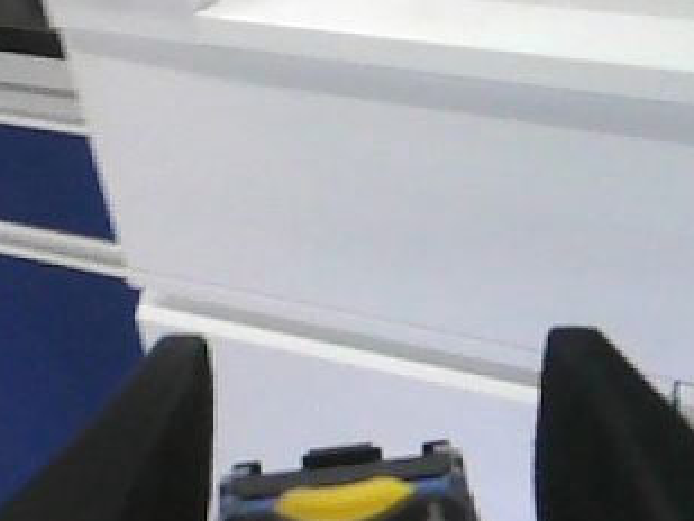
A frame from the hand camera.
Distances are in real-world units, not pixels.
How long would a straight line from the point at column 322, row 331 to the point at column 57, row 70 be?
30.5 cm
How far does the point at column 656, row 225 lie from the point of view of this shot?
56.5 cm
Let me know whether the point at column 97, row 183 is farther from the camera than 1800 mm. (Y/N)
N
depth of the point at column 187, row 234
71.2 cm
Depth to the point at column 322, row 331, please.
72.6 cm
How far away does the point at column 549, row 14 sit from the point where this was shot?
53.9 cm
